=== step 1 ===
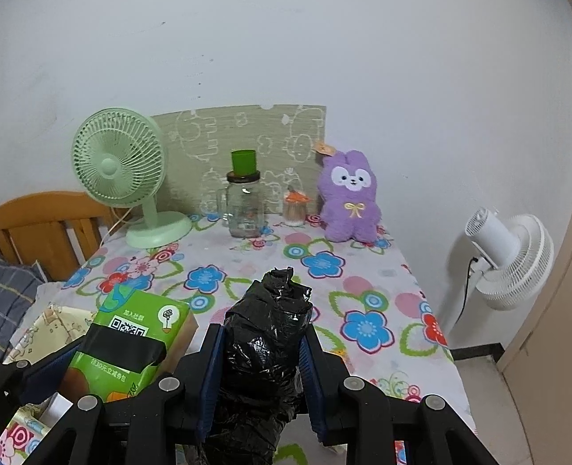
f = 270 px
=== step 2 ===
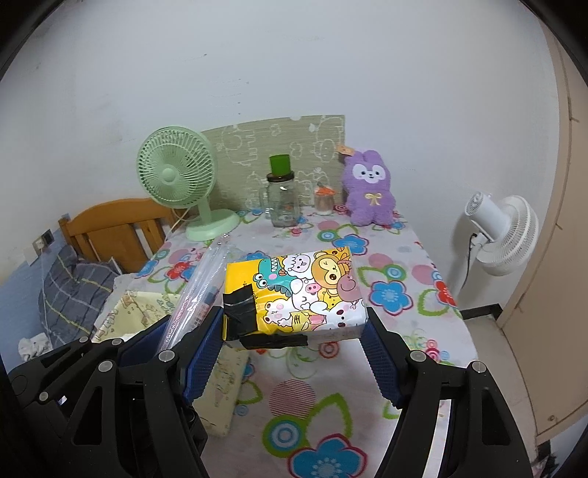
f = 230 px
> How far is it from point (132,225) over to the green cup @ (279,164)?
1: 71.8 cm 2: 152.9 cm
1
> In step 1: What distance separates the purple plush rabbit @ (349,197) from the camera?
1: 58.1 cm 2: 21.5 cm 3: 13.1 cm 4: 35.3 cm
1
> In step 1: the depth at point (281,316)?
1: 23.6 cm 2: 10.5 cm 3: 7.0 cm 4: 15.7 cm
2
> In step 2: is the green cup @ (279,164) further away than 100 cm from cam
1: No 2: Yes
1
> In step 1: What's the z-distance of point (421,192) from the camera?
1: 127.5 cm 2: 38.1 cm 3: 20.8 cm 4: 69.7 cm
4
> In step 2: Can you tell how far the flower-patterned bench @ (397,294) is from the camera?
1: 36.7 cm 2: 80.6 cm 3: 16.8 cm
1
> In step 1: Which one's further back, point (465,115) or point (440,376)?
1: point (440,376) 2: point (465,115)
2
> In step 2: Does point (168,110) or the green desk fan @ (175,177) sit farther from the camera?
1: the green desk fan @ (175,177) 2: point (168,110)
2
